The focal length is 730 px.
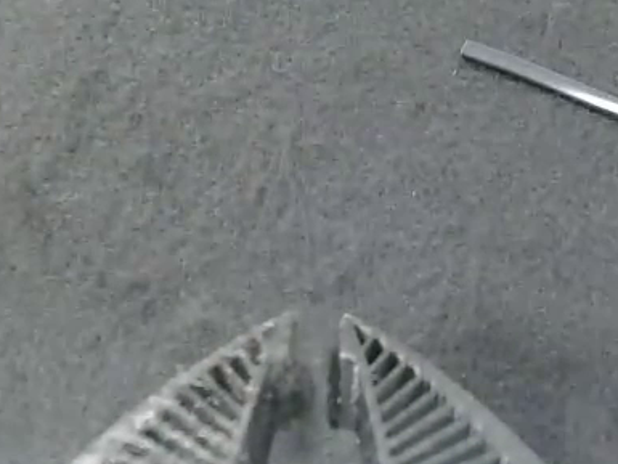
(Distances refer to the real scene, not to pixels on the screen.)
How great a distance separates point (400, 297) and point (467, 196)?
3.0 cm

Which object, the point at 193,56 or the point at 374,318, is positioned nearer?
the point at 374,318

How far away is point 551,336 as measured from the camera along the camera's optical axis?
0.159 m

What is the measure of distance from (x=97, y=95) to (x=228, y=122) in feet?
0.125

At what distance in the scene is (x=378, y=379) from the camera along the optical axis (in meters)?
0.114

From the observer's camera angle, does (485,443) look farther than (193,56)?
No

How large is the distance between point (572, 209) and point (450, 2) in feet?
0.223

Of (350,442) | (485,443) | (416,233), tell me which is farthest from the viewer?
(416,233)

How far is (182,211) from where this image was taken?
0.184 metres

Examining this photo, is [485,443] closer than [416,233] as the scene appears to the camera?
Yes

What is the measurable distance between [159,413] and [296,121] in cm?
10.4

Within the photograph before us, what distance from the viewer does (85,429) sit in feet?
0.550

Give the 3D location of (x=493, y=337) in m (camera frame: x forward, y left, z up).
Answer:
(0.161, -0.041, -0.024)

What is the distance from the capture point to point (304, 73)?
19.5cm

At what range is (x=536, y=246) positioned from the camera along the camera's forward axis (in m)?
0.168

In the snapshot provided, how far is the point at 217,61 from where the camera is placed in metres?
0.200

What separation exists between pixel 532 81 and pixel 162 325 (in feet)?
0.361

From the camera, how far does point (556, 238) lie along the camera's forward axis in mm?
168

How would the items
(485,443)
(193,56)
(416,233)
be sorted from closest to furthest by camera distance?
(485,443) → (416,233) → (193,56)

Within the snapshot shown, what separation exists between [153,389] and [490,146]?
0.324 feet

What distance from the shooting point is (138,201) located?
0.614ft

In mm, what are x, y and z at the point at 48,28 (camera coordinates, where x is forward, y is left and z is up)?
(211, 73, 58)

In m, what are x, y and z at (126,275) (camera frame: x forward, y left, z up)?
(0.180, 0.044, -0.010)
